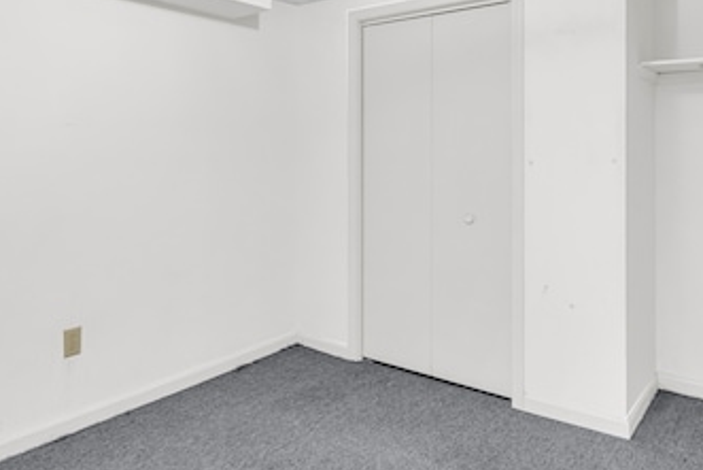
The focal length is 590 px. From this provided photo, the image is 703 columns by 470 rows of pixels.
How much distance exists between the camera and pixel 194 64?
10.6 feet

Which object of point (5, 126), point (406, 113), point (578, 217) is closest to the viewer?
point (5, 126)

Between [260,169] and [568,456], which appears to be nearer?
[568,456]

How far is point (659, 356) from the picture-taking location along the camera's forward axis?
11.3 ft

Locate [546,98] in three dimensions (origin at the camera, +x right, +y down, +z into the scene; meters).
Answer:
(0.98, -0.70, 2.98)

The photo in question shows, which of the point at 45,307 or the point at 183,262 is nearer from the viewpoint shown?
the point at 45,307

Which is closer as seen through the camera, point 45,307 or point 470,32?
point 45,307

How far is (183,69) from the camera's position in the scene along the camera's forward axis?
3166 millimetres

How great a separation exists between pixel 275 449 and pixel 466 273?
1.41 m

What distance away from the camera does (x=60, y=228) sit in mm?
2696

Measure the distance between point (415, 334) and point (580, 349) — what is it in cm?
97

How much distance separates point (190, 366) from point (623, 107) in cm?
262

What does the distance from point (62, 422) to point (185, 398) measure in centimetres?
64

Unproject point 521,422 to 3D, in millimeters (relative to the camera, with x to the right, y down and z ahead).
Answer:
(823, 898, 3068)

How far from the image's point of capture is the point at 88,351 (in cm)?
287

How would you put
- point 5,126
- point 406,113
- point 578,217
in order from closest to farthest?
point 5,126
point 578,217
point 406,113

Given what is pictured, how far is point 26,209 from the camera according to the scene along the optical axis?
256cm

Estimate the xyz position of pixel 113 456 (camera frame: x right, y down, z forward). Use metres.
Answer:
(-1.04, 0.95, 2.63)

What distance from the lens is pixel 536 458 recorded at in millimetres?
2725

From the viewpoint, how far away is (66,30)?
8.57 feet

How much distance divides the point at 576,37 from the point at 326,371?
2325 millimetres

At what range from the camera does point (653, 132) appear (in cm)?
324

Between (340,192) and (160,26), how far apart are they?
4.90 ft
